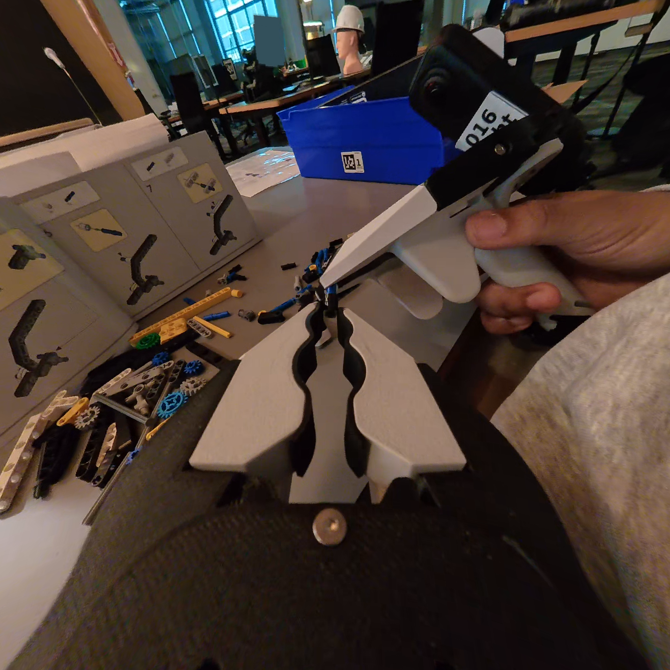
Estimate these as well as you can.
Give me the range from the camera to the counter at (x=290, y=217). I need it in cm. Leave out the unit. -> 41.3
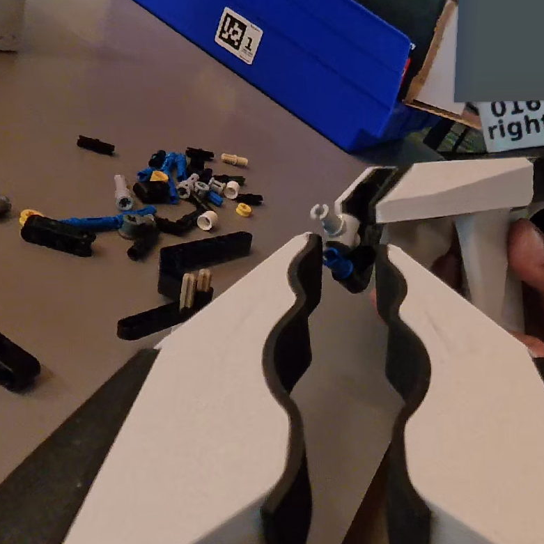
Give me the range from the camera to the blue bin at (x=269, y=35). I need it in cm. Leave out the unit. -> 47.8
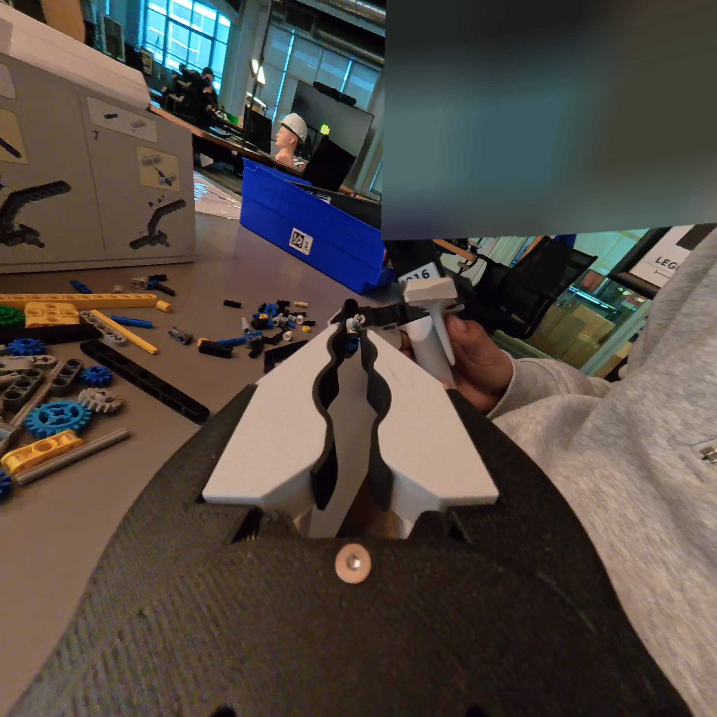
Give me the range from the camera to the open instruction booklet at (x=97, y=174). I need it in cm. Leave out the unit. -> 23.4
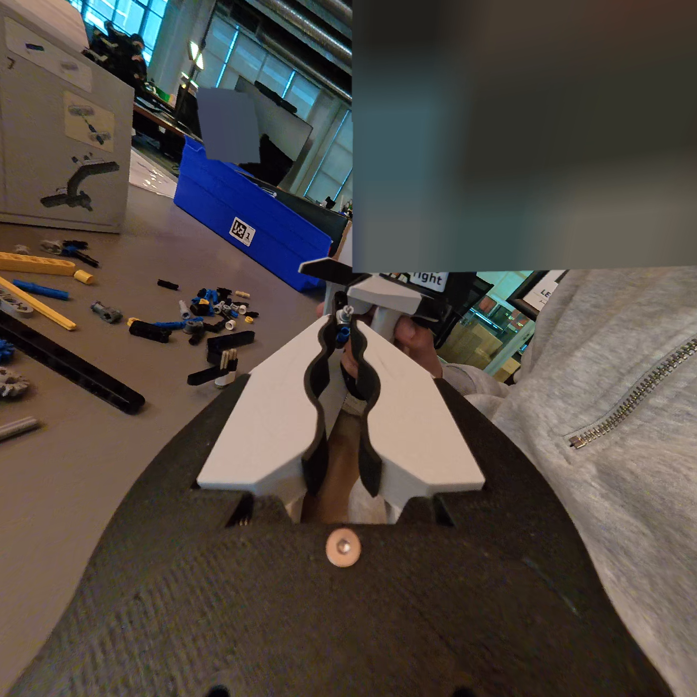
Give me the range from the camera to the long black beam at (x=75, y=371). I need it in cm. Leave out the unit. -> 14.1
